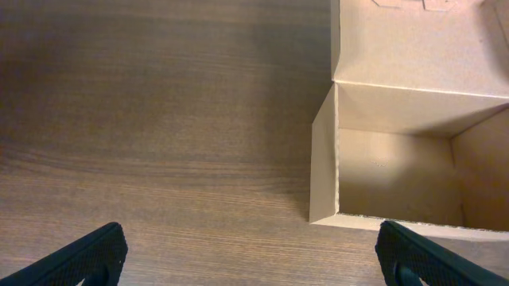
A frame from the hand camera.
- Robot self-check: advance 40 centimeters in gripper direction; still short of the box at (410, 151)? Reply YES or NO.
- NO
- The box at (410, 151) is to the right of the end effector, true? Reply YES or NO.
- YES
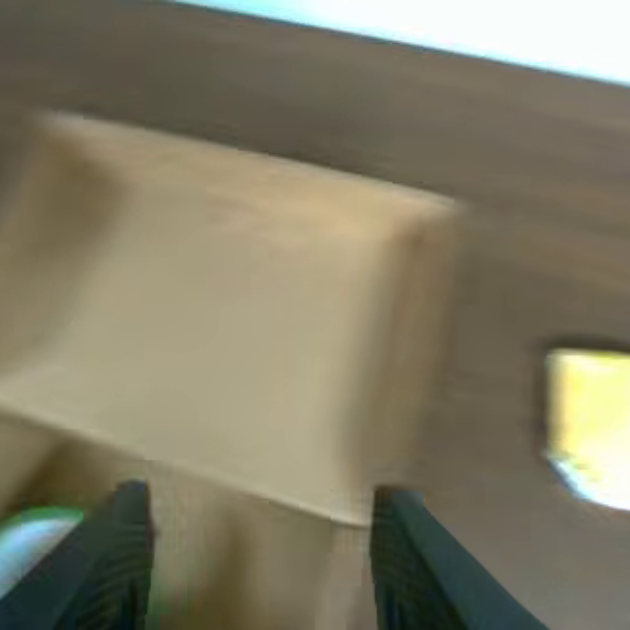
- Robot self-check: advance 45 centimeters in gripper direction; still short of the box at (194, 337)? Reply YES or NO.
- NO
- The box at (194, 337) is to the right of the end effector, true? Reply YES or NO.
- NO
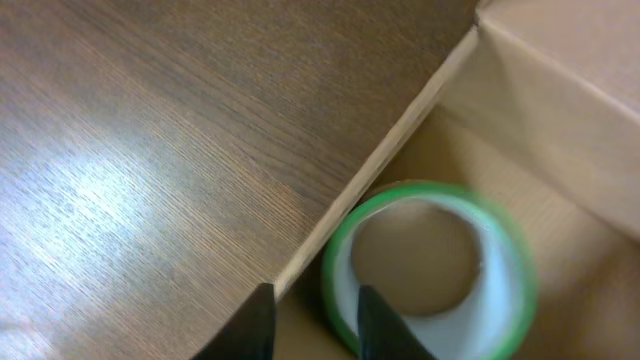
- Robot self-check: advance 12 centimeters in gripper direction; still short of the green-rimmed tape roll at (476, 331)? Reply YES or NO.
- NO
- The green-rimmed tape roll at (476, 331) is to the right of the end effector, true? Reply YES or NO.
- YES
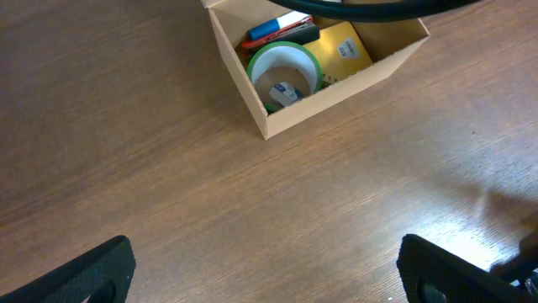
- Robot self-check: advance 16 centimeters in gripper direction; still short of the tape roll at (282, 54)? Reply YES or NO.
- YES
- The tape roll at (282, 54) is to the right of the end effector, true? Reply YES or NO.
- YES
